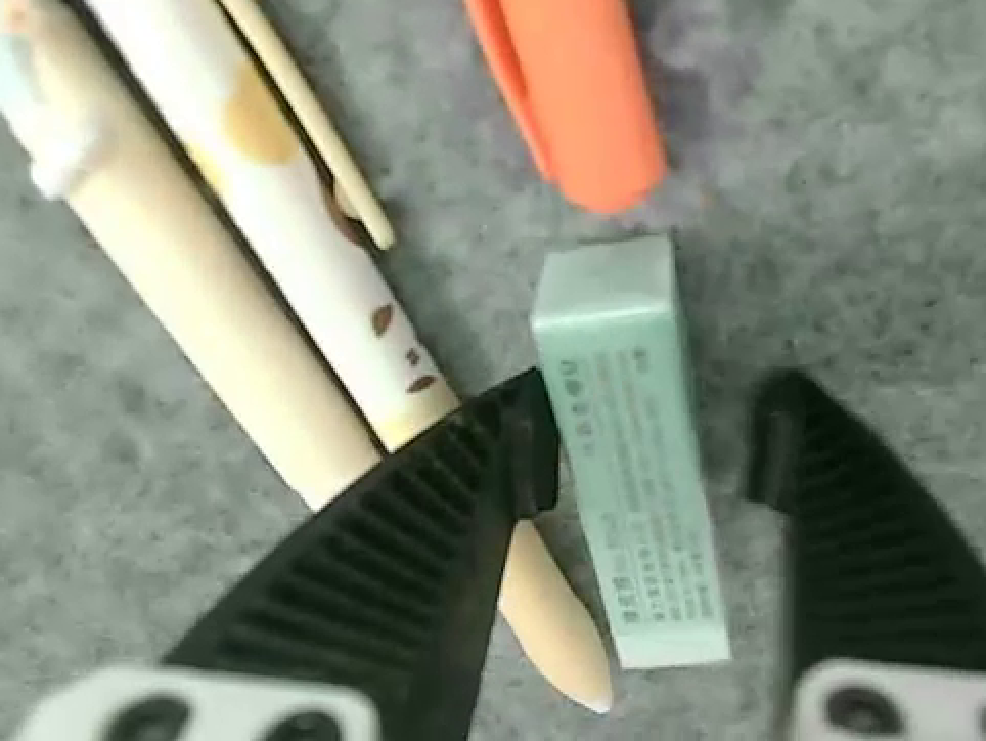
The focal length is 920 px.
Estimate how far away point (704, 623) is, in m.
0.124
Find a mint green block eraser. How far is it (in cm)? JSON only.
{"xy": [606, 316], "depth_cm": 10.0}
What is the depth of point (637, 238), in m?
0.111
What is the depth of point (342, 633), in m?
0.083
